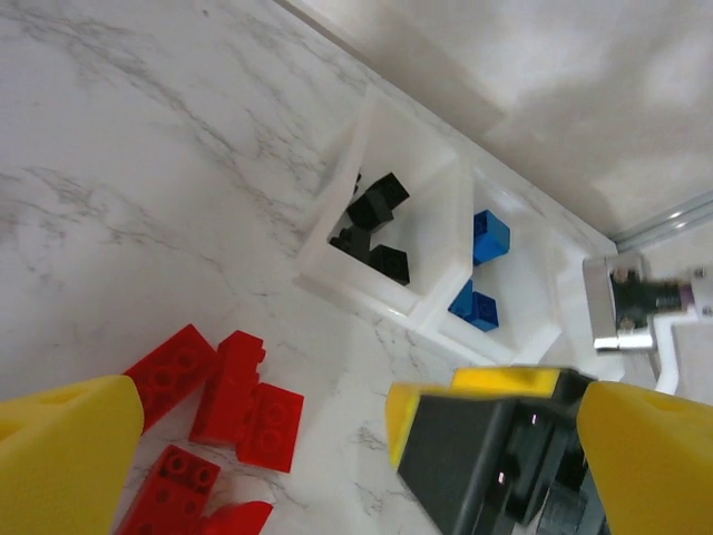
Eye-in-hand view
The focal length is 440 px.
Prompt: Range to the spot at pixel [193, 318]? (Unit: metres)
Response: 0.288 metres

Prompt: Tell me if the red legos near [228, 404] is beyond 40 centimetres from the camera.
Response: no

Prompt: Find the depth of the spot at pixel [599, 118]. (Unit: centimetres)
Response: 62.1 centimetres

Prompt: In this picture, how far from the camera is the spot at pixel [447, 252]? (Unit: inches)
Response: 14.4 inches

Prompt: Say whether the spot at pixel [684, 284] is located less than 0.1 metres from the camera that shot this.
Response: no

